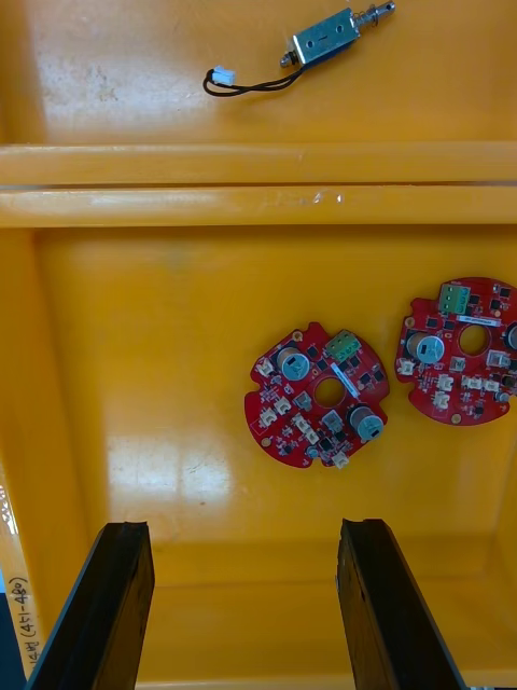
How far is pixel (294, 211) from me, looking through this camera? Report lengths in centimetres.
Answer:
17.3
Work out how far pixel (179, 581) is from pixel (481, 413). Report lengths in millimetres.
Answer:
248
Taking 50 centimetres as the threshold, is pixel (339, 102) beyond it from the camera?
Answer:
no
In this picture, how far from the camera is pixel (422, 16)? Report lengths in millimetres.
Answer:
206
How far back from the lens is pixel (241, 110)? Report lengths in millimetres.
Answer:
218
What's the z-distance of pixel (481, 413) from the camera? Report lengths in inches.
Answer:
10.3
